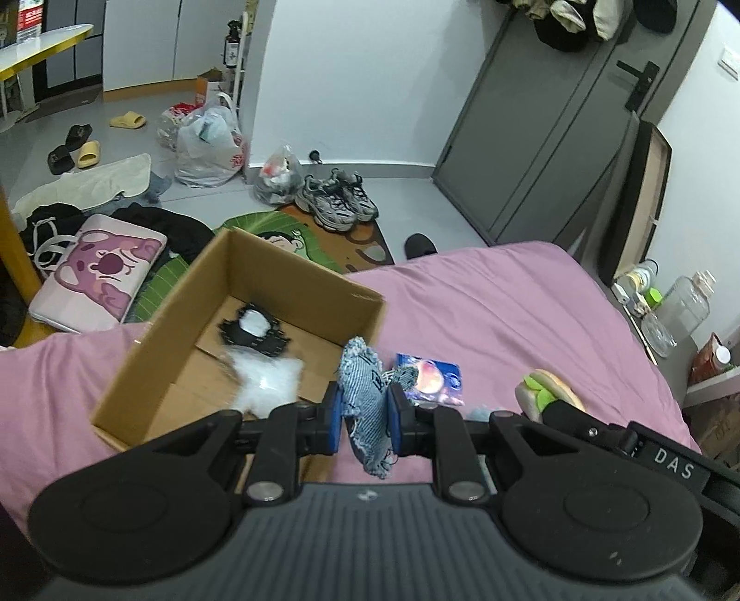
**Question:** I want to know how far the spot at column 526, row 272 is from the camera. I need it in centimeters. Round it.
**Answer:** 51

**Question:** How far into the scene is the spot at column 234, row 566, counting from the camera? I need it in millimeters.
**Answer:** 39

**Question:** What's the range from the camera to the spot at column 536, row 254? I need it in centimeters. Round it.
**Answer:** 55

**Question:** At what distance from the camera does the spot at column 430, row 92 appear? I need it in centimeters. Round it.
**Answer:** 118

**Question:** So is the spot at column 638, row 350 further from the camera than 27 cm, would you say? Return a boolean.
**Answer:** true

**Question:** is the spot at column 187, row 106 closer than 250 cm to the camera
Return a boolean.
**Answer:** true

